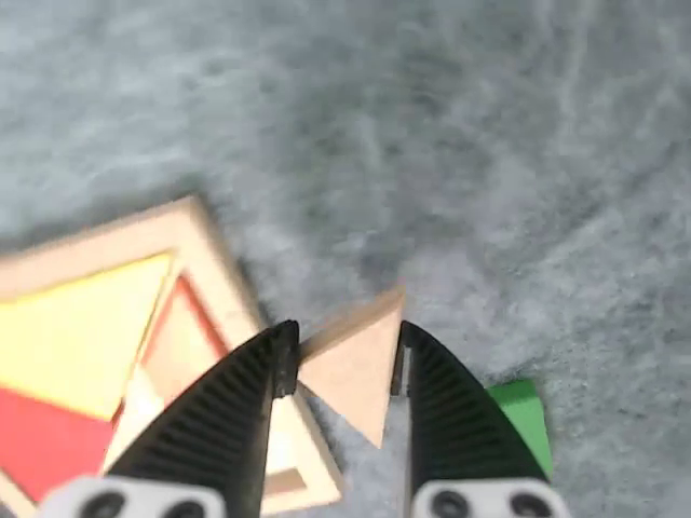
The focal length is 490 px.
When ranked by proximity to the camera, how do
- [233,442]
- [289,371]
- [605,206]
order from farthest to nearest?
[605,206], [289,371], [233,442]

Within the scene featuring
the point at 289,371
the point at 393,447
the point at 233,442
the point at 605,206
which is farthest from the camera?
the point at 393,447

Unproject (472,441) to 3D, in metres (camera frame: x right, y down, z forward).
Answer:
(0.023, 0.033, 0.086)

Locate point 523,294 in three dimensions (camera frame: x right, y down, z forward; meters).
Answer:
(0.055, 0.012, 0.148)

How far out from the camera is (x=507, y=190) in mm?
132

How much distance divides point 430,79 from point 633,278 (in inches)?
3.31

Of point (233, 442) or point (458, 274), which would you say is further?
point (458, 274)

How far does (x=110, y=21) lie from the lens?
0.117 m

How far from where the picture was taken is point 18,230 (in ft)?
0.482

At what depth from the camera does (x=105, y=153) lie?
13.4 centimetres

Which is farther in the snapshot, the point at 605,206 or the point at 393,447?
the point at 393,447

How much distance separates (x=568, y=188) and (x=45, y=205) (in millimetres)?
146

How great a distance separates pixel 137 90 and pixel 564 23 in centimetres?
10.3

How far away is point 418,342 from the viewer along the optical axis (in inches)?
4.54

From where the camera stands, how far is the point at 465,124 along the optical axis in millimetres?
124

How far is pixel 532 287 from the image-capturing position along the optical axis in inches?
5.77

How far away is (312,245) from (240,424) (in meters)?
0.064

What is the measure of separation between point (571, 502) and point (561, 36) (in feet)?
0.547

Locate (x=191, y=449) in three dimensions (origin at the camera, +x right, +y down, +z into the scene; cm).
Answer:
(-2.5, 3.3, 8.3)

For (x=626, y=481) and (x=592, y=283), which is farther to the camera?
(x=626, y=481)

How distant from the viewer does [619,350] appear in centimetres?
15.6

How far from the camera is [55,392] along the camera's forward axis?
6.32 inches

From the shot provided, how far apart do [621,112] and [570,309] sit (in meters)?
0.059
